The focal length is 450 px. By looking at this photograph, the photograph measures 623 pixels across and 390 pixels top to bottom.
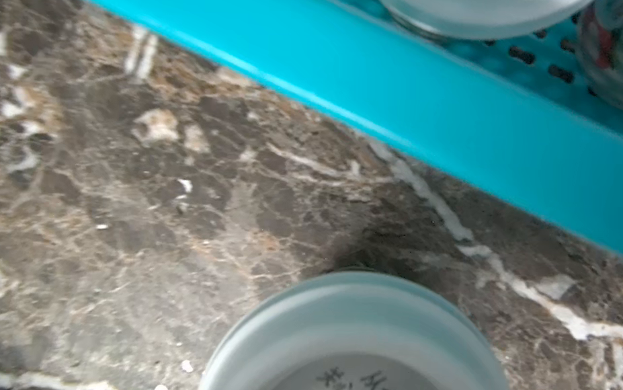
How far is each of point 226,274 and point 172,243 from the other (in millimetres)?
23

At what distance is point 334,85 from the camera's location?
0.061 m

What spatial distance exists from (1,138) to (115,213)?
0.166ft

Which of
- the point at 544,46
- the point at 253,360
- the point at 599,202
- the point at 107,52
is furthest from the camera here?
the point at 107,52

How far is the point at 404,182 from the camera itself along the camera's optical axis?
16.3 centimetres

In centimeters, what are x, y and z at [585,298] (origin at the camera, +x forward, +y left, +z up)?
(15.8, -10.1, -3.5)

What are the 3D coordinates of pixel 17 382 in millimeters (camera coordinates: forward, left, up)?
(186, 113, -68)

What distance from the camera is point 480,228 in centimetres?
16.1

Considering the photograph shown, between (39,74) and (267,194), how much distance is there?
0.094m

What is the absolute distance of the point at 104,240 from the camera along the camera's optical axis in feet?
0.584

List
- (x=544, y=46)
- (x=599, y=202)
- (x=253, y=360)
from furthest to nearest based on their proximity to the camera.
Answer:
(x=544, y=46), (x=253, y=360), (x=599, y=202)

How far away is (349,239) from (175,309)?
0.231 ft

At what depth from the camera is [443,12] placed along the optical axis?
0.290ft

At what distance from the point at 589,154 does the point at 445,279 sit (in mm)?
112

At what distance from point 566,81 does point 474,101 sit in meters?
0.123

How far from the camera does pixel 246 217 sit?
0.171 meters

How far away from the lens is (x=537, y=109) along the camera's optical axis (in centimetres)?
5.8

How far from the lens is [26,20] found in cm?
17.6

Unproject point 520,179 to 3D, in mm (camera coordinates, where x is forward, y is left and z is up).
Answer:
(59, -28, 2)

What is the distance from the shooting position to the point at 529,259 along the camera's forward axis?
159mm

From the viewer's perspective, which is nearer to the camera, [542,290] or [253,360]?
[253,360]

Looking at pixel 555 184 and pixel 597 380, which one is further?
pixel 597 380

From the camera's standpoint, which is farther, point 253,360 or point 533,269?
point 533,269
